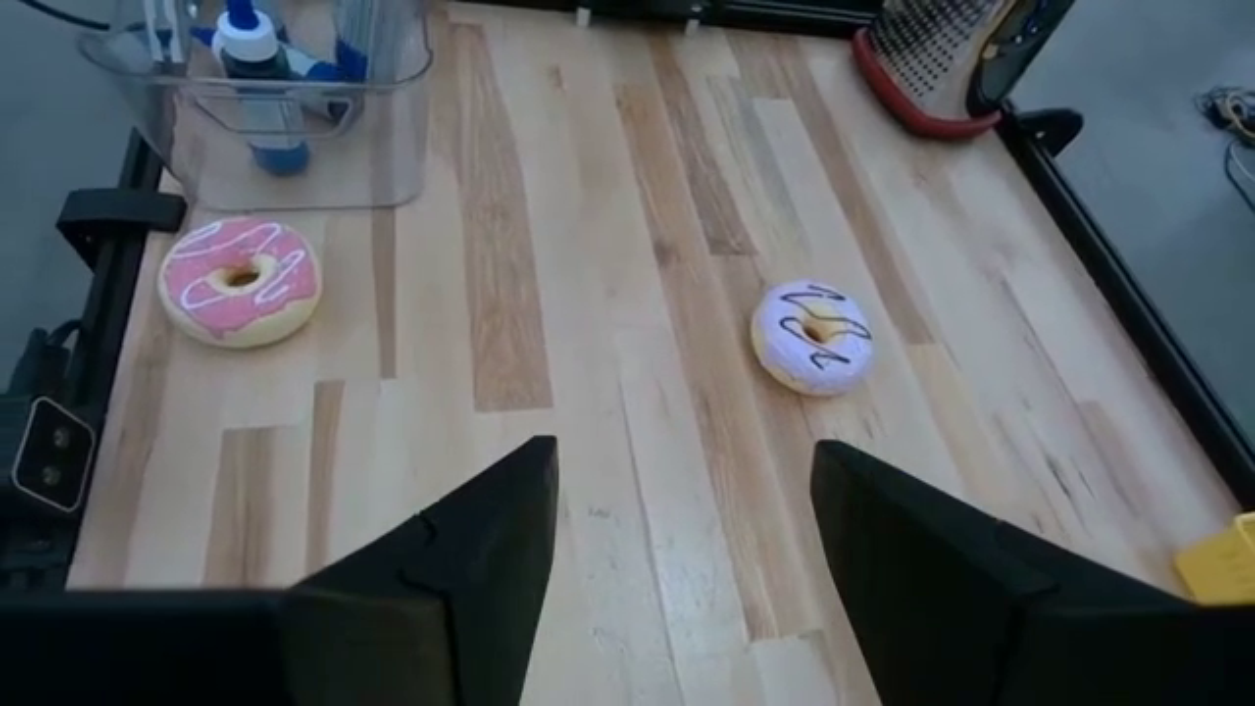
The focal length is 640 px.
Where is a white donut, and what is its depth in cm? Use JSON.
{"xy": [808, 326], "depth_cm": 43.0}
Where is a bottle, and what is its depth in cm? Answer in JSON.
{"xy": [255, 59], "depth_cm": 35.9}
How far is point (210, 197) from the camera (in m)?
0.39
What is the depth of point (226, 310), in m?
0.34
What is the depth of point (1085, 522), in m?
0.43
